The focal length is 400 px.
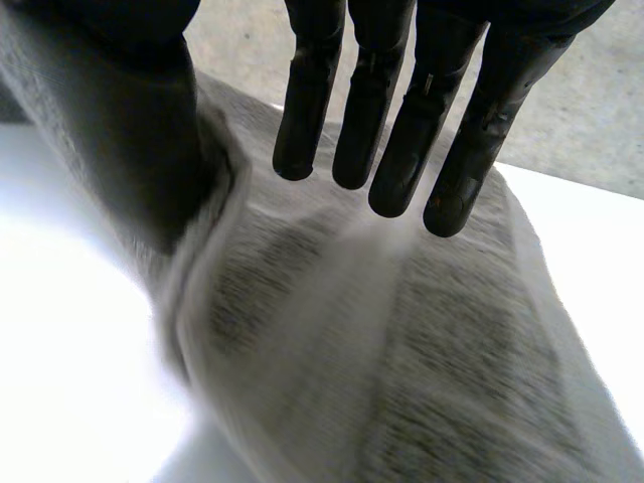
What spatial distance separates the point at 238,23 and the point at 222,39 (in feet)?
0.140

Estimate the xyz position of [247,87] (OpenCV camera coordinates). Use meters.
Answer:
(-0.127, -0.268, 0.701)

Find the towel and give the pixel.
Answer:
(403, 333)

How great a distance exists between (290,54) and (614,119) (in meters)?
0.470

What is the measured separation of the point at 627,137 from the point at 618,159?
28 mm

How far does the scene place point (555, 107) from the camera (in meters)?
0.512

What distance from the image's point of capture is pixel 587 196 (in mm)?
449

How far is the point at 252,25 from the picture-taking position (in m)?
0.662

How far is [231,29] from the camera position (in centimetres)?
68.0

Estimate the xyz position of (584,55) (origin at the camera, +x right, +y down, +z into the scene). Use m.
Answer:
(0.327, -0.225, 0.483)

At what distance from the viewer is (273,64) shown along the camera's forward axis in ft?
2.188

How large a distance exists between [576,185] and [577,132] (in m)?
0.070

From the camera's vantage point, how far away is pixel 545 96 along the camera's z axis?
0.513 metres

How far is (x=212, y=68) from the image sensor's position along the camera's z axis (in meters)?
0.720

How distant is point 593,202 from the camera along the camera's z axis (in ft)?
1.402
